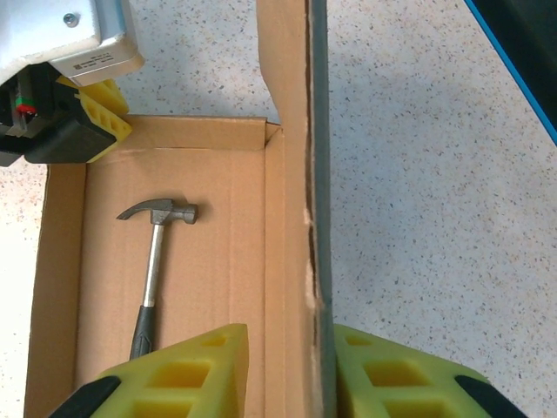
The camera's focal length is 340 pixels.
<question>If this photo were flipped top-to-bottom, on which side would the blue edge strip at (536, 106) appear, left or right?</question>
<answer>right</answer>
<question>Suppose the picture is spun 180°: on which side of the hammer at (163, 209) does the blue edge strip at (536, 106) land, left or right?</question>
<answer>left</answer>
